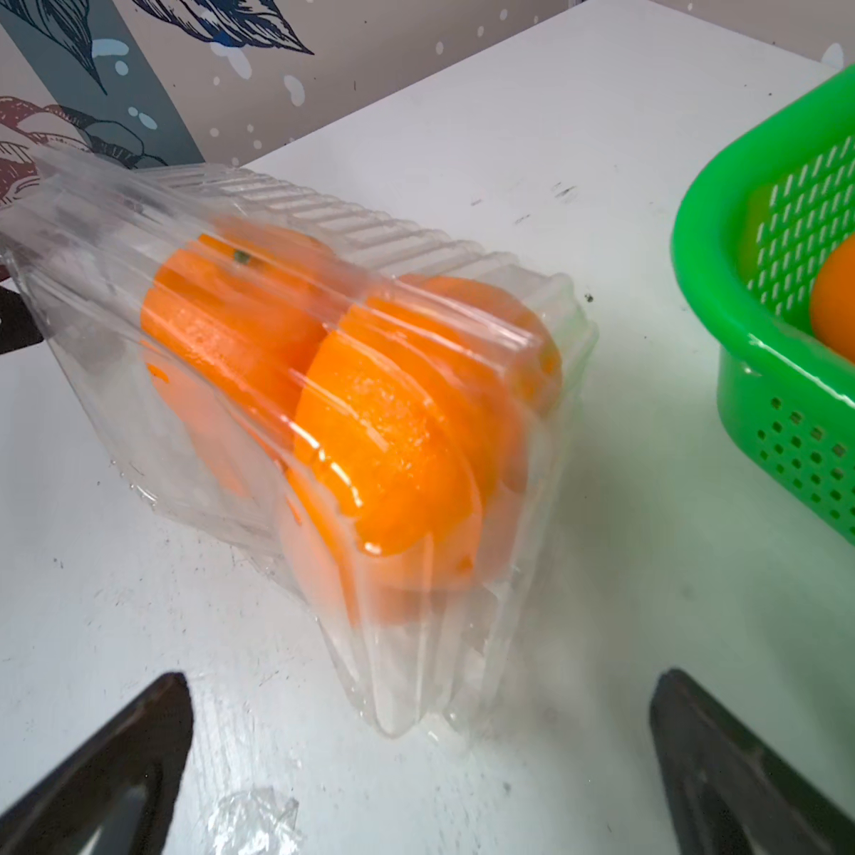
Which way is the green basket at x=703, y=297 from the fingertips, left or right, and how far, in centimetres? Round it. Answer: Right by 8 cm.
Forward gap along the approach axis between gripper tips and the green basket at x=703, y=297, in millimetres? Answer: 84 mm.
